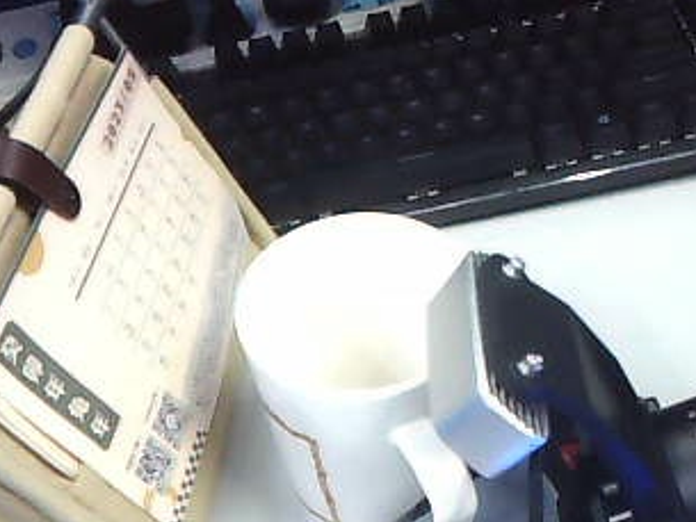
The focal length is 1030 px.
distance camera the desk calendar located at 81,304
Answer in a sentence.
From the lens, the desk calendar located at 81,304 is about 38.4 centimetres away.
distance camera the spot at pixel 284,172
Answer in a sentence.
From the lens, the spot at pixel 284,172 is about 53.3 centimetres away.
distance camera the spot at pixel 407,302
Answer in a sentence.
From the lens, the spot at pixel 407,302 is about 35.6 centimetres away.
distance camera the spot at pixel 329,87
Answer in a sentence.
From the lens, the spot at pixel 329,87 is about 56.9 centimetres away.
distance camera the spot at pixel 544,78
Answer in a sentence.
From the lens, the spot at pixel 544,78 is about 55.4 centimetres away.
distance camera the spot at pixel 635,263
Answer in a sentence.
From the lens, the spot at pixel 635,263 is about 51.6 centimetres away.
